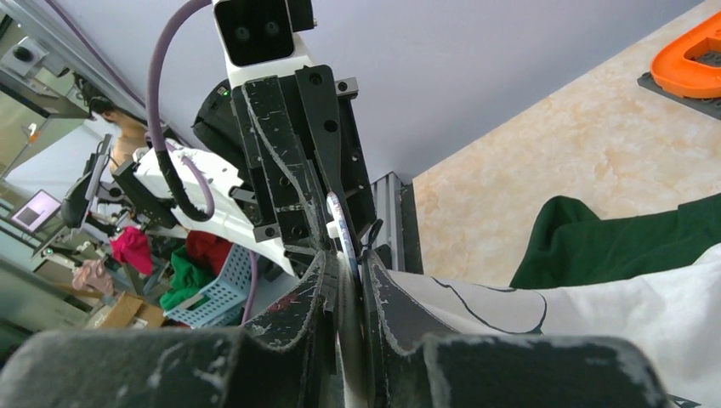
[request] teleop check: sideways distance from claw to the white garment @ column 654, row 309?
[reply] 22.8 cm to the right.
[request] How far forward along the approach axis does the white garment sit relative to the gripper's fingertips?
[reply] About 3.8 cm.
